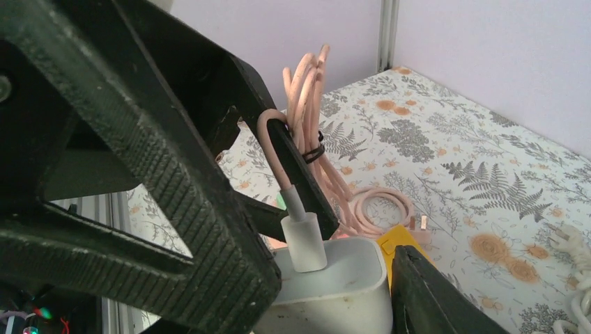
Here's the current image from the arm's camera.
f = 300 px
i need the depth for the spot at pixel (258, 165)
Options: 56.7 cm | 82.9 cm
56.7 cm

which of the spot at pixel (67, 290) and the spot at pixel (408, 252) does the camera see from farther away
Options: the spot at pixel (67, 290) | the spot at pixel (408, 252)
the spot at pixel (67, 290)

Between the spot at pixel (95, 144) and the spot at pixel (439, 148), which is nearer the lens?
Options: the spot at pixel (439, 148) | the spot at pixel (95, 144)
the spot at pixel (95, 144)

